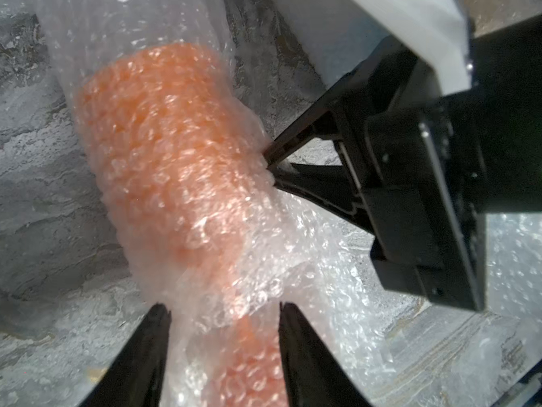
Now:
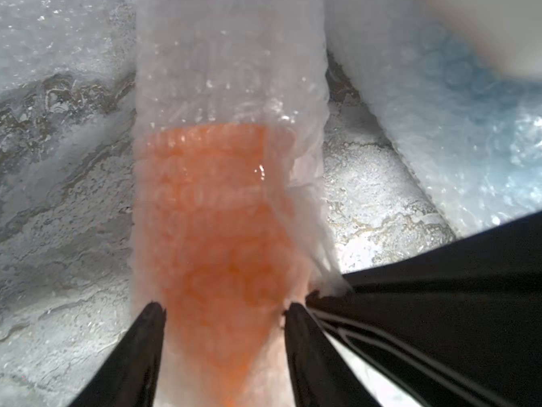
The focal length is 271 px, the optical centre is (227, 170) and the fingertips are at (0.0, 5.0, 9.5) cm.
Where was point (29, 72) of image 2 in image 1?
[19, 4]
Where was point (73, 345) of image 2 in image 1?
[51, 257]
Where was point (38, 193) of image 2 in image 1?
[22, 115]
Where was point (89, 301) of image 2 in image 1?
[69, 217]
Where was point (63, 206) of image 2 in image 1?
[47, 129]
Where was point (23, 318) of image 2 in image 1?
[0, 231]
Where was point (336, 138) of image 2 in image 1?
[291, 94]
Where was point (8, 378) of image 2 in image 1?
out of view
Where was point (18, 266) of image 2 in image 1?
out of view
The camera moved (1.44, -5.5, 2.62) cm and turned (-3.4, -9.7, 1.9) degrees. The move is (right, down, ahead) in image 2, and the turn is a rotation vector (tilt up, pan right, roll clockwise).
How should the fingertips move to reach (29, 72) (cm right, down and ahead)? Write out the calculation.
Match in image 1: (19, 4)
Lens distortion: small, but non-square pixels can throw off triangulation
Depth ≈ 17.9 cm
Right of the camera ≈ -13.1 cm
Down from the camera ≈ -6.0 cm
From the fingertips = (right, down, depth) − fingertips = (-13.1, -6.0, 17.9) − (0.0, 5.0, 9.5) = (-13.1, -11.0, 8.4) cm
Would the fingertips close on that exact spot? no
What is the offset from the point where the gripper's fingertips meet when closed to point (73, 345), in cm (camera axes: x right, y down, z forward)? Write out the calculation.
Match in image 1: (51, 257)
Lens distortion: small
Corrected for the turn = (51, 257) rotated by (3.4, 9.7, -1.9) degrees = (115, 237)
Shift in y = 237 − 345 = -108 px
Pixels from centre = 237 − 170 = 67 px
Depth = (focal length × move down − pixels from centre × move ahead) / shift = (271 × (-5.5) − 67 × 2.62) / (-108) = (-1490.5 − 175.54) / (-108) = -1666.04 / (-108) = 15.4 cm
Right of the camera ≈ -8.7 cm
Down from the camera ≈ 9.3 cm
From the fingertips = (right, down, depth) − fingertips = (-8.7, 9.3, 15.4) − (0.0, 5.0, 9.5) = (-8.7, 4.3, 5.9) cm
Would the fingertips close on that exact spot? no
